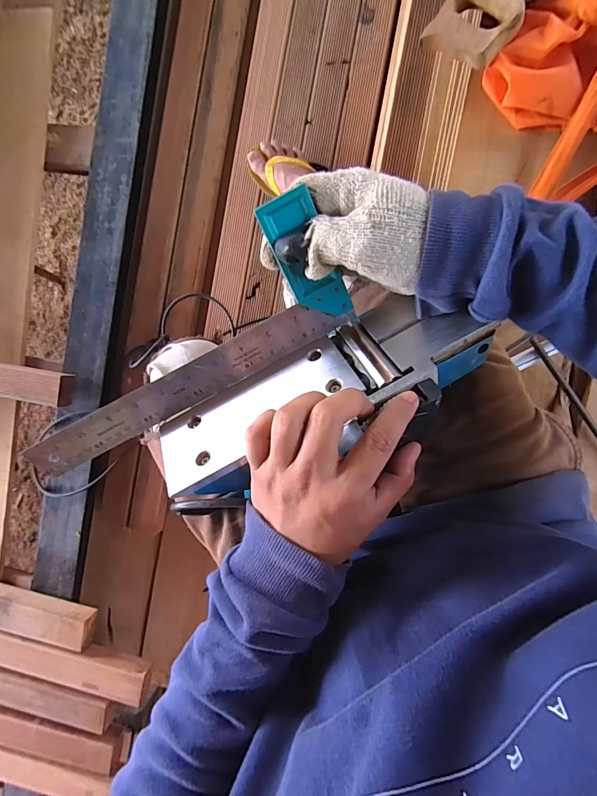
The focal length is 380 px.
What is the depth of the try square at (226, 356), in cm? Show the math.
Opposite edges: (24, 453), (342, 277)
Physical size ~ 28.2 cm
Size in the image = sqrt((342 - 24)**2 + (453 - 277)**2) = 363 px
Depth = focal length * physical size / size in the image = 380 * 28.2 / 363 = 29.5 cm
